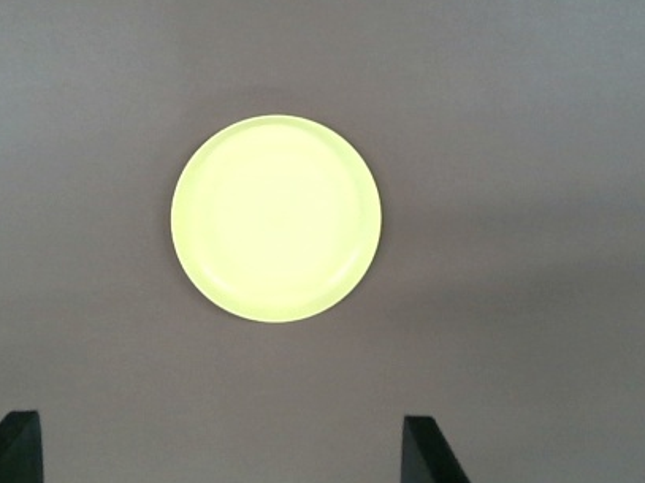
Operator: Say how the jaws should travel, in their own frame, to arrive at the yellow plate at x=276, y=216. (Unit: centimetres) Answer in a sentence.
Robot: The gripper-frame move from the fingertips to the yellow plate is 2.1 cm right, 0.8 cm up and 38.8 cm forward.
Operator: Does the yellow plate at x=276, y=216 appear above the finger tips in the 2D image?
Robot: Yes.
